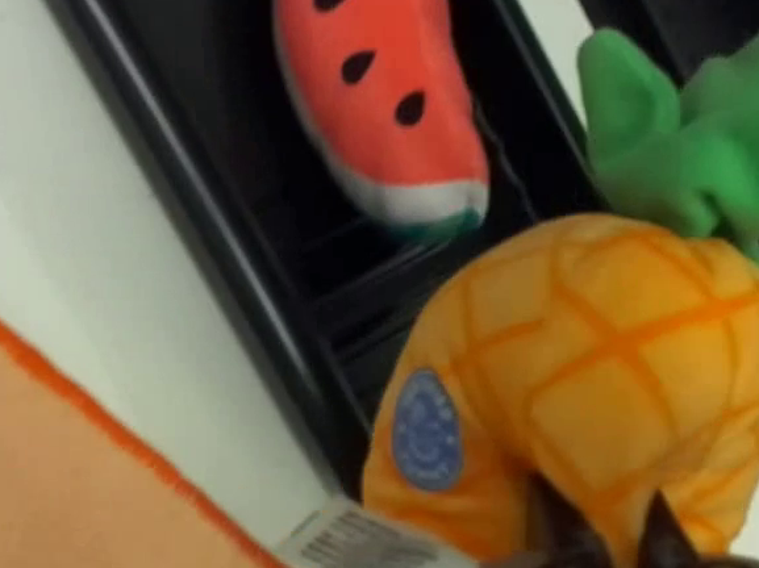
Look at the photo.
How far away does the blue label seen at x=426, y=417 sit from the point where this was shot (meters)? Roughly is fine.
0.17 m
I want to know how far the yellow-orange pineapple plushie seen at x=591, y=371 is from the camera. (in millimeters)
154 mm
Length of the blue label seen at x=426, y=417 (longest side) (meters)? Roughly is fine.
0.02 m
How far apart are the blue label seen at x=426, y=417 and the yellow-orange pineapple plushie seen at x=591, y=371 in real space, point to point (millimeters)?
34 mm
